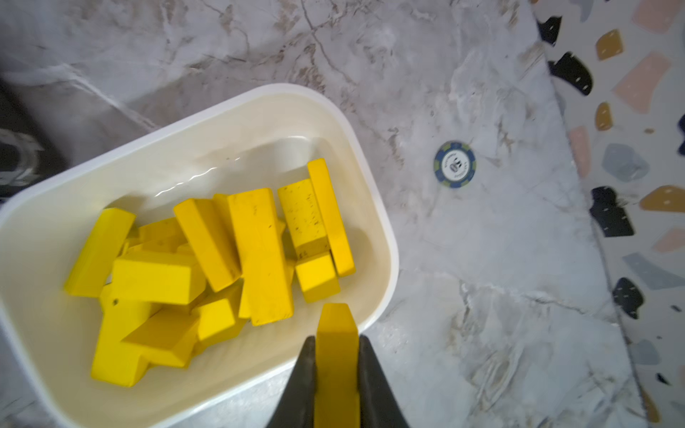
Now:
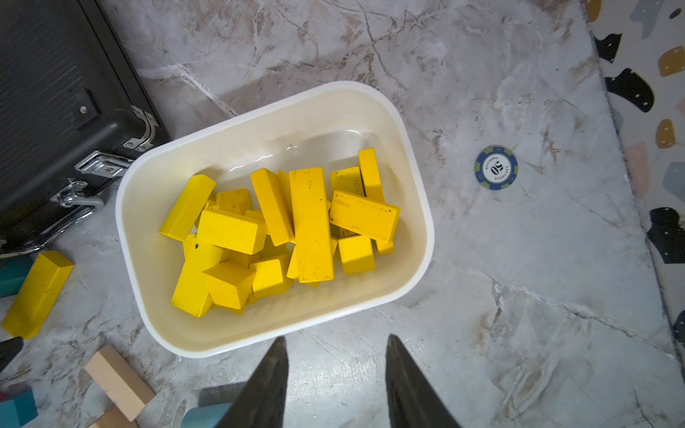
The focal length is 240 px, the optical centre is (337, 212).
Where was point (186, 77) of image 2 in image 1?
[78, 82]
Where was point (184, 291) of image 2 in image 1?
[107, 359]
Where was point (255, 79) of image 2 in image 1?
[173, 79]
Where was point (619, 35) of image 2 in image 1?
[559, 18]
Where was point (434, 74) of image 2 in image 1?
[384, 66]
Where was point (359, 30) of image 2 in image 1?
[295, 15]
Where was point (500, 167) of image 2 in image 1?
[459, 164]
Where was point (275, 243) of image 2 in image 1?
[215, 288]
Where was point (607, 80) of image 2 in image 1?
[550, 64]
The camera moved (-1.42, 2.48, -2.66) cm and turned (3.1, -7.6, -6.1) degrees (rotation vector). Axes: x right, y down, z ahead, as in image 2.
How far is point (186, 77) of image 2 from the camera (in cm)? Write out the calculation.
In image 1: (78, 82)
Lens distortion: small, but non-square pixels can throw off triangulation
Depth ≈ 26.2 cm
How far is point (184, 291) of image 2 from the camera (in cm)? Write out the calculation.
In image 1: (107, 359)
Lens distortion: small, but non-square pixels can throw off triangulation
Depth ≈ 21.2 cm
